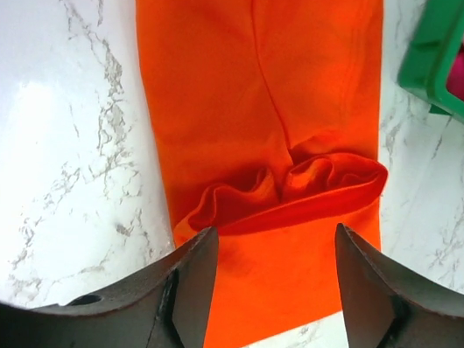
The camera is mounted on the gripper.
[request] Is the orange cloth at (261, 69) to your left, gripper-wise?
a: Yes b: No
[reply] a
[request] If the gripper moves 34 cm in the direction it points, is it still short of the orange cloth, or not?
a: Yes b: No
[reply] b
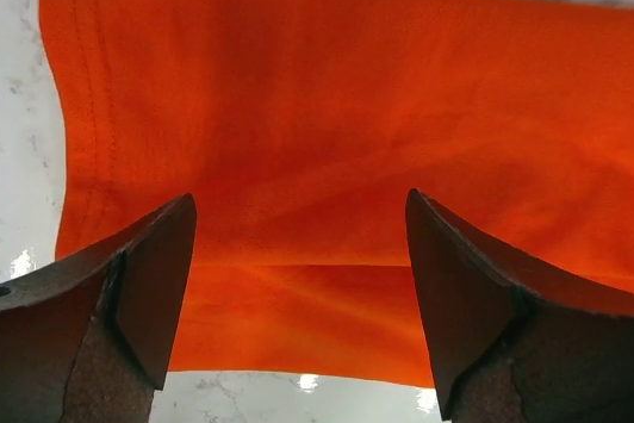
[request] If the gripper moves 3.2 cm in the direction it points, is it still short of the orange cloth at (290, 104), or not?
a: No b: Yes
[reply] b
